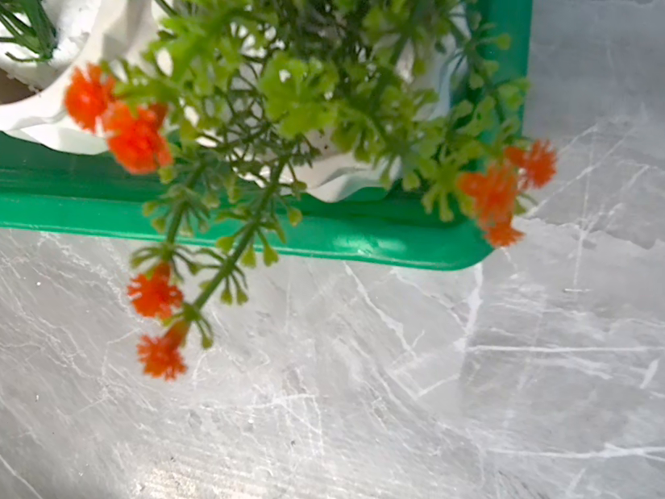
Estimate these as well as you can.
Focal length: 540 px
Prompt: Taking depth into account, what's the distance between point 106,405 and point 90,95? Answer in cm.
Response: Approx. 21.3cm.

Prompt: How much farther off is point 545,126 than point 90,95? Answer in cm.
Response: Approx. 13.4cm.

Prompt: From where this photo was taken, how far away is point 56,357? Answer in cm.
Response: Approx. 25.7cm.

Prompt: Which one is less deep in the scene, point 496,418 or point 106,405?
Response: Point 496,418.

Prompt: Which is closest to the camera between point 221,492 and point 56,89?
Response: Point 56,89.

